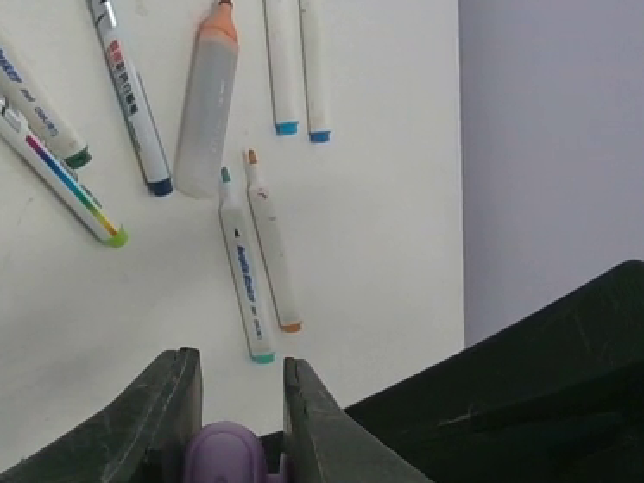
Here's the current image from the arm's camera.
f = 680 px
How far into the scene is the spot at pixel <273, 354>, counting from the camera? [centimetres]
38.3
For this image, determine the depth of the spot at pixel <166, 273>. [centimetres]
31.1
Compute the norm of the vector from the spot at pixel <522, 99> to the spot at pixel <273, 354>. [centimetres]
47.0
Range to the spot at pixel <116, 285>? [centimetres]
28.1
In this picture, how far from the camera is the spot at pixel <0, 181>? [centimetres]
23.1
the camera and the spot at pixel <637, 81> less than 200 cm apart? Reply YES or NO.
YES
